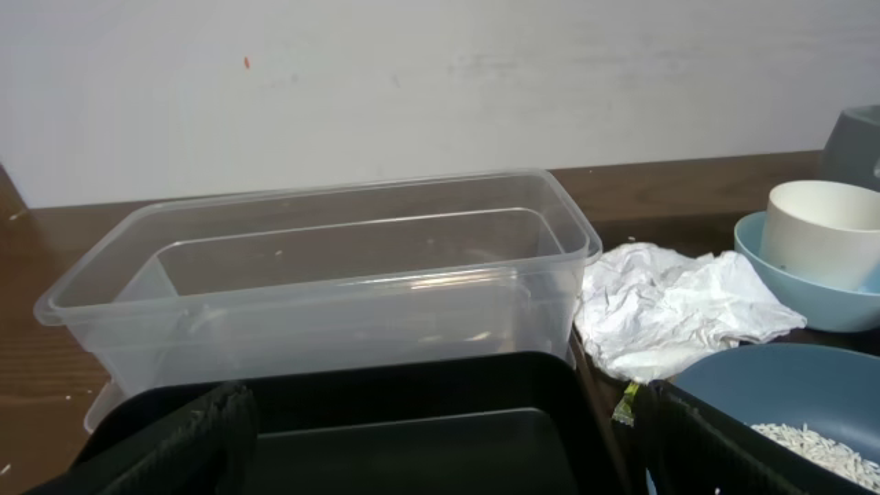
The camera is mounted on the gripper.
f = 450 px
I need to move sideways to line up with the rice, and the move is 20 cm to the right.
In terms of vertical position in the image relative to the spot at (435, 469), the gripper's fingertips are further up.
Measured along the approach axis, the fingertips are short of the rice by 10 cm.
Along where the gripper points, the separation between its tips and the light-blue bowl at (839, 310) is 18 cm.
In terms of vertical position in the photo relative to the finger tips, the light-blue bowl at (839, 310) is further up.
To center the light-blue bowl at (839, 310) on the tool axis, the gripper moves 27 cm to the right and 10 cm down.
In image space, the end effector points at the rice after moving down.
